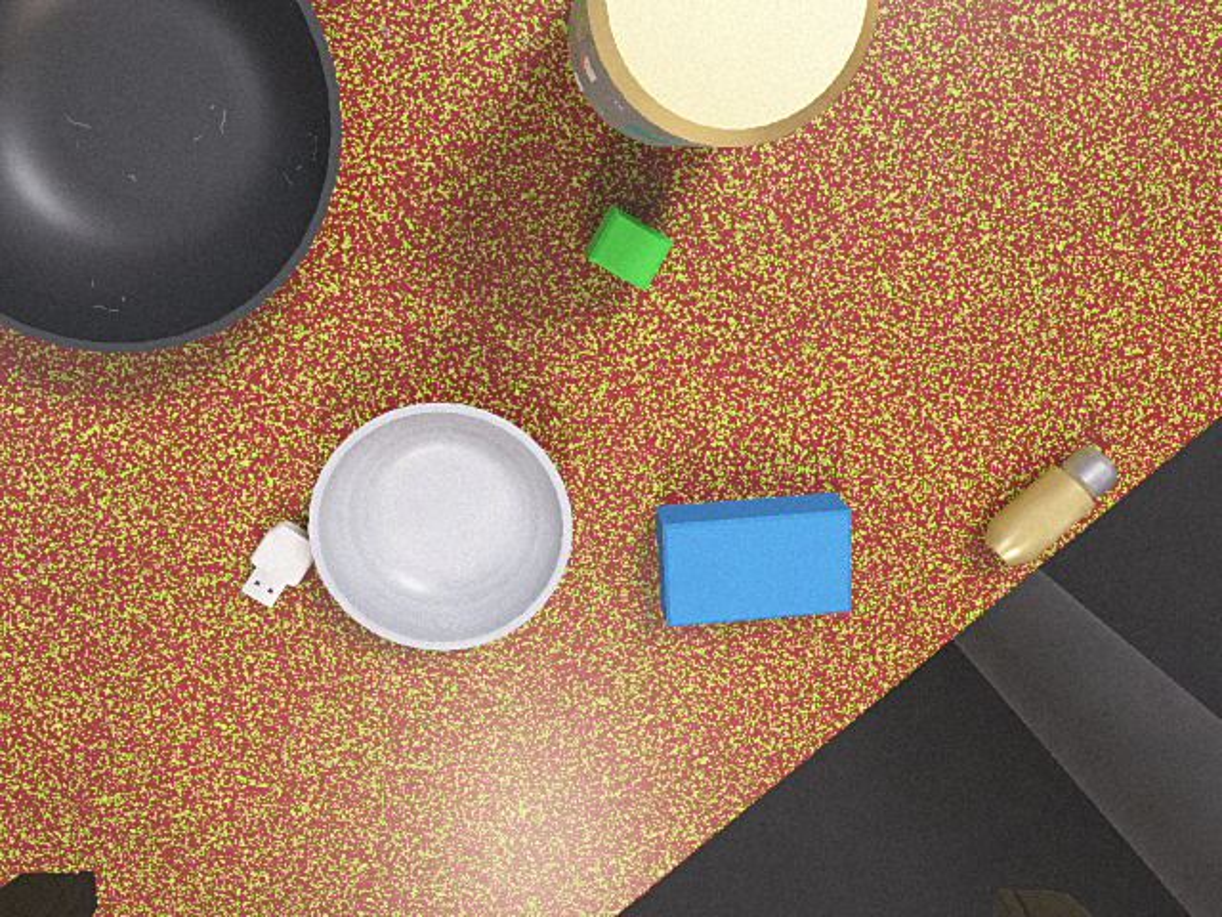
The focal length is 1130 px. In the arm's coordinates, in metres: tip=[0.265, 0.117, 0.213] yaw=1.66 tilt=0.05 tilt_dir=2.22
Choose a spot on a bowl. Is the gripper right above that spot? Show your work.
Bowl: at (440, 526)
Spot straight below the gripper: (533, 399)
Error right in the image ≈ -0.031 m
Error up in the image ≈ -0.045 m
Image right, in the arm's axes = (cos(yaw), sin(yaw)) = (cos(1.66), sin(1.66)) = (-0.089, 0.996)
Image up, in the arm's axes = (-sin(yaw), cos(yaw)) = (-0.996, -0.089)
Move = error right · image right + error up · image up = -0.031 · (-0.089, 0.996) + (-0.045) · (-0.996, -0.089) = (0.048, -0.027) m
Goal = tip + move = (0.265, 0.117) + (0.048, -0.027) = (0.313, 0.090) m
Distance to move = √(0.048² + (-0.027)²) = 0.055 m
Lined up (within 0.02 m)? 0.055 ≥ 0.02, so no
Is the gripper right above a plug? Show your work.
Plug: at (279, 562)
Spot straight below the gripper: (533, 399)
Error right in the image ≈ -0.087 m
Error up in the image ≈ -0.059 m
Image right, in the arm's axes = (cos(yaw), sin(yaw)) = (cos(1.66), sin(1.66)) = (-0.089, 0.996)
Image up, in the arm's axes = (-sin(yaw), cos(yaw)) = (-0.996, -0.089)
Move = error right · image right + error up · image up = -0.087 · (-0.089, 0.996) + (-0.059) · (-0.996, -0.089) = (0.067, -0.081) m
Goal = tip + move = (0.265, 0.117) + (0.067, -0.081) = (0.332, 0.036) m
Distance to move = √(0.067² + (-0.081)²) = 0.105 m
Lined up (within 0.02 m)? 0.105 ≥ 0.02, so no
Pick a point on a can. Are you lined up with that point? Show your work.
Can: at (715, 65)
Spot straight below the gripper: (533, 399)
Error right in the image ≈ 0.036 m
Error up in the image ≈ 0.104 m
Image right, in the arm's axes = (cos(yaw), sin(yaw)) = (cos(1.66), sin(1.66)) = (-0.089, 0.996)
Image up, in the arm's axes = (-sin(yaw), cos(yaw)) = (-0.996, -0.089)
Move = error right · image right + error up · image up = 0.036 · (-0.089, 0.996) + 0.104 · (-0.996, -0.089) = (-0.107, 0.027) m
Goal = tip + move = (0.265, 0.117) + (-0.107, 0.027) = (0.158, 0.144) m
Distance to move = √((-0.107)² + 0.027²) = 0.110 m
Lined up (within 0.02 m)? 0.110 ≥ 0.02, so no
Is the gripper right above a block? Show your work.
Block: at (629, 247)
Spot straight below the gripper: (533, 399)
Error right in the image ≈ 0.028 m
Error up in the image ≈ 0.056 m
Image right, in the arm's axes = (cos(yaw), sin(yaw)) = (cos(1.66), sin(1.66)) = (-0.089, 0.996)
Image up, in the arm's axes = (-sin(yaw), cos(yaw)) = (-0.996, -0.089)
Move = error right · image right + error up · image up = 0.028 · (-0.089, 0.996) + 0.056 · (-0.996, -0.089) = (-0.058, 0.023) m
Goal = tip + move = (0.265, 0.117) + (-0.058, 0.023) = (0.207, 0.140) m
Distance to move = √((-0.058)² + 0.023²) = 0.062 m
Lined up (within 0.02 m)? 0.062 ≥ 0.02, so no
